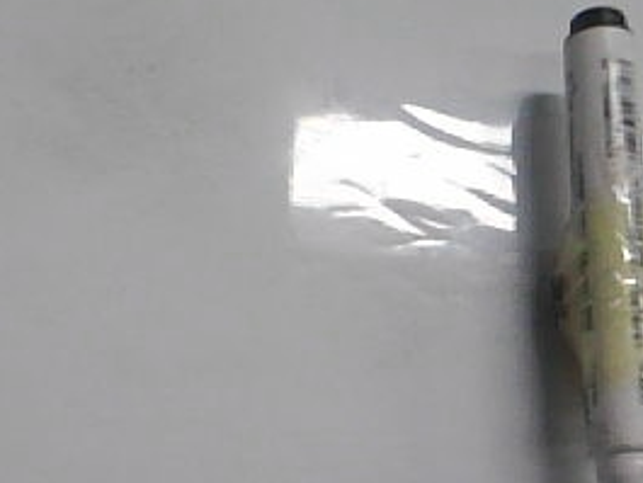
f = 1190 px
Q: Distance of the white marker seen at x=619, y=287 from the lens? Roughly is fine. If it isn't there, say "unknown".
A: 10 inches
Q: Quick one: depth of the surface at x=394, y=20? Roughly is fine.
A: 12 inches
